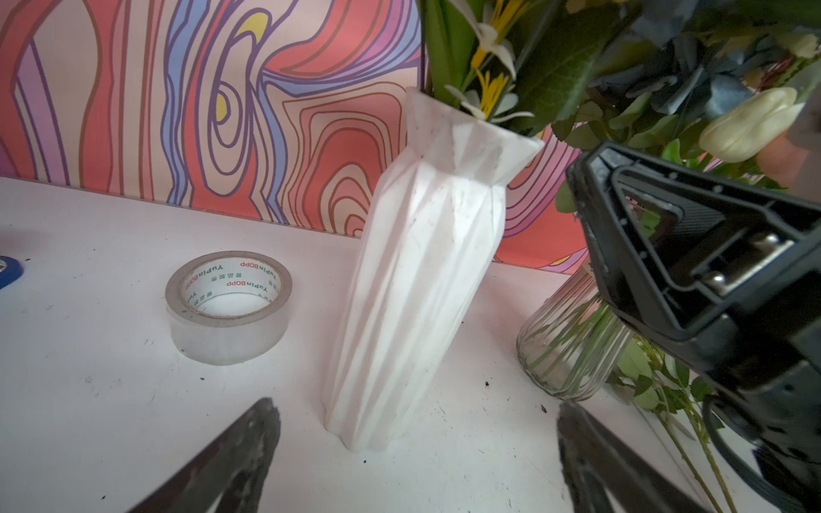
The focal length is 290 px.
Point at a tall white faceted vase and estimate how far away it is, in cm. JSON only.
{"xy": [434, 227], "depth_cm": 13.7}
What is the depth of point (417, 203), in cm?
13.5
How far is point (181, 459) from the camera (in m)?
0.191
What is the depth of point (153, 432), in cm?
19.7
